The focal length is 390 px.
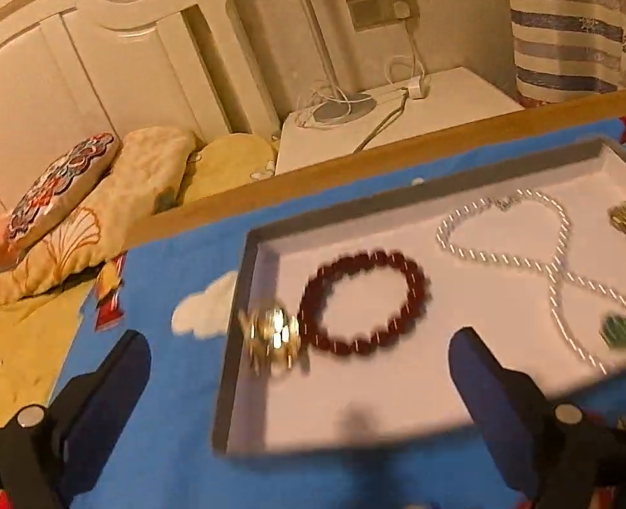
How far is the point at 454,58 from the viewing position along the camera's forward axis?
0.91 meters

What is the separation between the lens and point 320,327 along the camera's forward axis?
0.769 ft

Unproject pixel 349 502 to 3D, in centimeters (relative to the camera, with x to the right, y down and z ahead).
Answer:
(1.7, 11.4, 15.4)

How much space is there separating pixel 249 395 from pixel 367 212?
0.15 metres

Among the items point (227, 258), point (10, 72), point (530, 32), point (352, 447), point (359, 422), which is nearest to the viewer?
point (352, 447)

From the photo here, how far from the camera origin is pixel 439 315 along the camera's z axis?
21.5 centimetres

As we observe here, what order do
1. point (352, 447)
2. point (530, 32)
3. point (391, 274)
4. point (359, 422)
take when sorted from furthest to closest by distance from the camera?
point (530, 32) > point (391, 274) > point (359, 422) > point (352, 447)

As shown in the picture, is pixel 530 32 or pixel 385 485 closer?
pixel 385 485

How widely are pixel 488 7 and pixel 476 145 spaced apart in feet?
2.58

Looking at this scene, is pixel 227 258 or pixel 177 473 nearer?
pixel 177 473

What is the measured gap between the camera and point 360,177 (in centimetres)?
34.9

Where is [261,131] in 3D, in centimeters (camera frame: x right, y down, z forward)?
(-13.4, -32.0, 98.5)

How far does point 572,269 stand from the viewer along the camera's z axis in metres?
0.20

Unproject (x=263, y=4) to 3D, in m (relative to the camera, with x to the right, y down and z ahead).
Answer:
(-0.120, -0.617, 0.825)

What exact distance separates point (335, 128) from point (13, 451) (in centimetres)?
84.6

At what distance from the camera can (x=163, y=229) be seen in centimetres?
39.6

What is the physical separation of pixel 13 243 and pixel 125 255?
649 millimetres

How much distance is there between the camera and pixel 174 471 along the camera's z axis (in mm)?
185

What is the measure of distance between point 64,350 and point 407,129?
758 mm

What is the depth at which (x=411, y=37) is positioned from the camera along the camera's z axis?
0.88 meters

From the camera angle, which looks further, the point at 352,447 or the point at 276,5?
the point at 276,5

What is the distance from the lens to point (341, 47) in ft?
2.96

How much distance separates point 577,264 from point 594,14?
0.67 m
